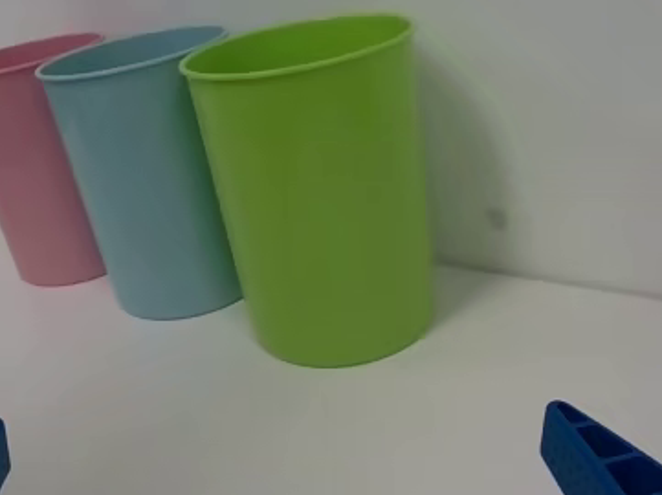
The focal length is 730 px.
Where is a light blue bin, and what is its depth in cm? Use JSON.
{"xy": [131, 134], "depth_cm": 55.0}
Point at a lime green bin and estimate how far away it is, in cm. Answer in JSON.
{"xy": [316, 162], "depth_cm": 45.4}
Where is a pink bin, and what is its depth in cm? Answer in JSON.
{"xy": [8, 125], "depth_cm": 65.2}
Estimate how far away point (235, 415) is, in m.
0.495
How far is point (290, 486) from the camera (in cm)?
42.5
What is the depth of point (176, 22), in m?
0.695
